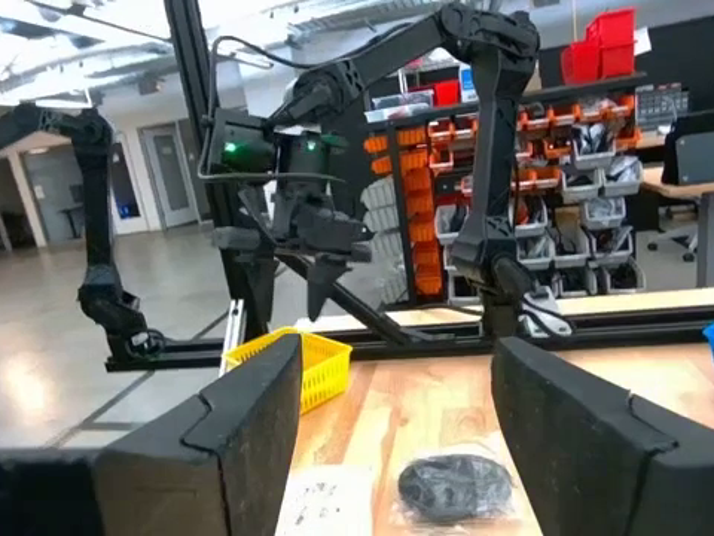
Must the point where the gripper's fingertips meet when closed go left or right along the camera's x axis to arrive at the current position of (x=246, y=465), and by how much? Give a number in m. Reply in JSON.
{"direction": "left", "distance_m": 0.024}

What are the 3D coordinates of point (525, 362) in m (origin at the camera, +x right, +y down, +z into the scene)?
(0.031, 0.018, 0.090)

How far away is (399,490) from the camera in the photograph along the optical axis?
422 mm

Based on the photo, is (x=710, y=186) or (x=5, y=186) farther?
(x=5, y=186)

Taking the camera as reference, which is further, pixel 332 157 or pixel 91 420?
pixel 91 420

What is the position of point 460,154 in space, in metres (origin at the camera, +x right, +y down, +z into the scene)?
(0.479, -0.528, 2.245)

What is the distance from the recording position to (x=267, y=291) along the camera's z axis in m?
0.708

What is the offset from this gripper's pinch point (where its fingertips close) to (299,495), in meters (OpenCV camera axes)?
(-0.060, 0.187, 0.323)

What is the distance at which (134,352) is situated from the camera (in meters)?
0.770

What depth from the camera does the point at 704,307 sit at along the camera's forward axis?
2.070 ft

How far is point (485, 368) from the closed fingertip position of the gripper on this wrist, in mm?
534

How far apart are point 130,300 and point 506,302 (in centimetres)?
58.0

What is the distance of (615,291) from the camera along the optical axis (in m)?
2.100

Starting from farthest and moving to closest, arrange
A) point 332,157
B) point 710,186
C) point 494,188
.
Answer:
point 710,186
point 494,188
point 332,157

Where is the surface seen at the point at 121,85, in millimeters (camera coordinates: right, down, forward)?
(-2399, -1852, 4817)

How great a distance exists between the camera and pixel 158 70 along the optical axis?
485.0 centimetres

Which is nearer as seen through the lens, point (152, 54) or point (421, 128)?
point (421, 128)

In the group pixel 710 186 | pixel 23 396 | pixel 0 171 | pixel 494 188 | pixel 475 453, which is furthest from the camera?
pixel 0 171

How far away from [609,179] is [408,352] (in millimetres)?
1696

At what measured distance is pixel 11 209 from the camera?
15.518ft

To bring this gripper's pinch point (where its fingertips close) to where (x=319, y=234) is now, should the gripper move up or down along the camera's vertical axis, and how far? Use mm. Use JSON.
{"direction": "up", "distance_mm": 55}

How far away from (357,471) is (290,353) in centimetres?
40.4

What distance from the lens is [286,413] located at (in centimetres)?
8.8

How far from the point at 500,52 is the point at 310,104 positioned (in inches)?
9.53

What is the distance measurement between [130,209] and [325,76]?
5.159 metres

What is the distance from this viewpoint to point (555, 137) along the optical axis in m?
2.056

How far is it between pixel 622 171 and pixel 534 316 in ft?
5.338
